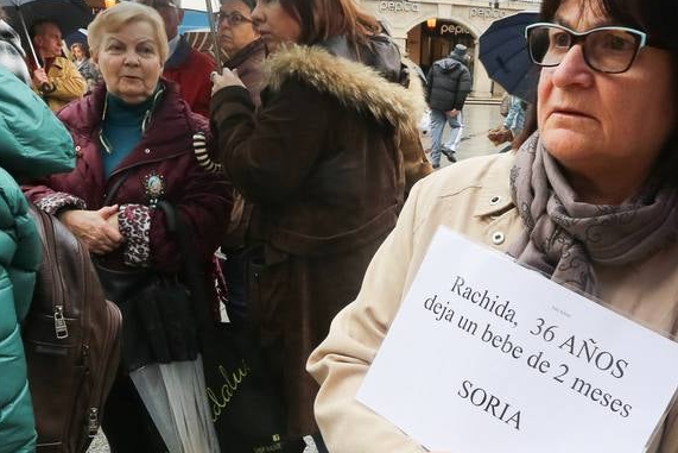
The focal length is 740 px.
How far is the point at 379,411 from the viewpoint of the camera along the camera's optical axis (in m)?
1.17

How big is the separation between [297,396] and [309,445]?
1.48m

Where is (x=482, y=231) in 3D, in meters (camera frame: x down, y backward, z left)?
(0.01, -1.25, -0.25)

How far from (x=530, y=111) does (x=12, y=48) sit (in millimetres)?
3230

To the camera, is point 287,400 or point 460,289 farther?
point 287,400

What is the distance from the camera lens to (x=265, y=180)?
2.43 m

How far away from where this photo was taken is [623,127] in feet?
3.59

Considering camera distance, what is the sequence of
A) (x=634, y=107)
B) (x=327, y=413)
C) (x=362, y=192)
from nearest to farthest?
(x=634, y=107)
(x=327, y=413)
(x=362, y=192)

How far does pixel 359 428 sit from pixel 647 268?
1.75 feet

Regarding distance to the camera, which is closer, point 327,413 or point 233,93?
point 327,413

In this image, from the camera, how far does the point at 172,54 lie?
3.65 m

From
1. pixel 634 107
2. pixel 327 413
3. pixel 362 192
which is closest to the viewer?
pixel 634 107

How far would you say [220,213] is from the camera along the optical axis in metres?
2.75

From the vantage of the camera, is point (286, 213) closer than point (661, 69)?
No

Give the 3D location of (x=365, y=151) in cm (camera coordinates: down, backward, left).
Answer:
(-24, -251, -10)

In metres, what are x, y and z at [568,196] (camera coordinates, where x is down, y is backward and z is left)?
(-0.04, -1.12, -0.36)

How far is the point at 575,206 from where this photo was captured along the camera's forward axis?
1.11 metres

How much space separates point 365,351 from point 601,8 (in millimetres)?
678

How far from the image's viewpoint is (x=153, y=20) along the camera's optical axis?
9.62ft

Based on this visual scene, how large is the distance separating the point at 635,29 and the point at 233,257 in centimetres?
216

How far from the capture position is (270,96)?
244cm

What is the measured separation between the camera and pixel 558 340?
101cm

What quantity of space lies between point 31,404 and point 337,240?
1196mm
